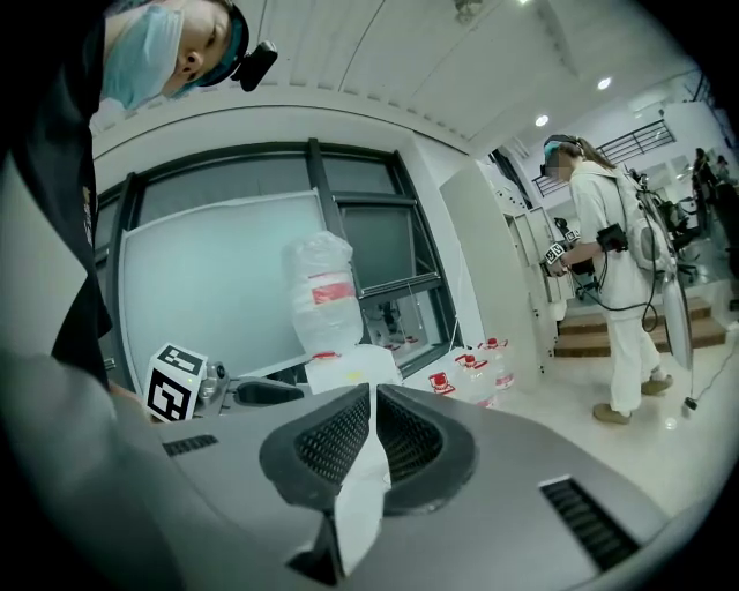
Input: How far into the scene is the point at (245, 373), counting from the camera? In metres, please. Leave out the unit.
Output: 0.99
Input: How far into the scene is the point at (266, 167), counting from the camera? In metres, please. Leave out the unit.
Output: 1.28
Input: How far into the scene is the point at (468, 185), counting from the camera? In metres, please. Leave out the unit.
Output: 1.24
